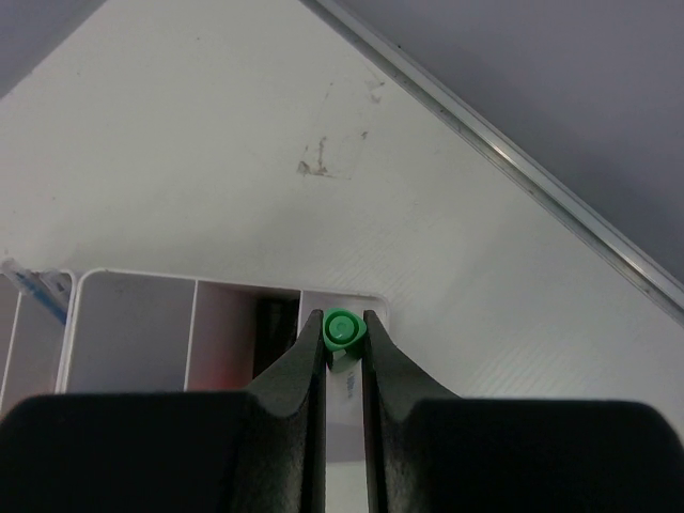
Of the surface at (x=172, y=90) and the surface at (x=476, y=45), nearest the camera position is the surface at (x=476, y=45).
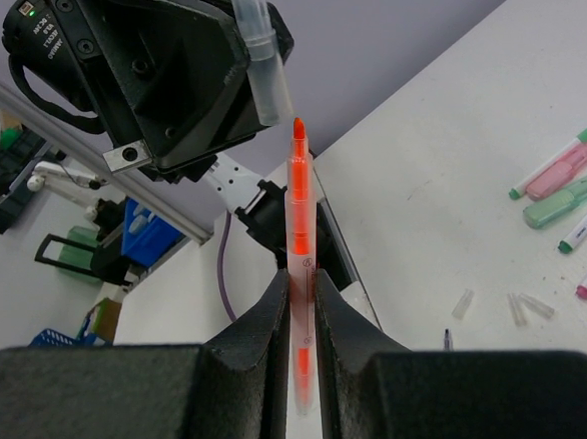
Of the surface at (x=477, y=343) and the surface at (x=43, y=314), nearest the camera position is the surface at (x=477, y=343).
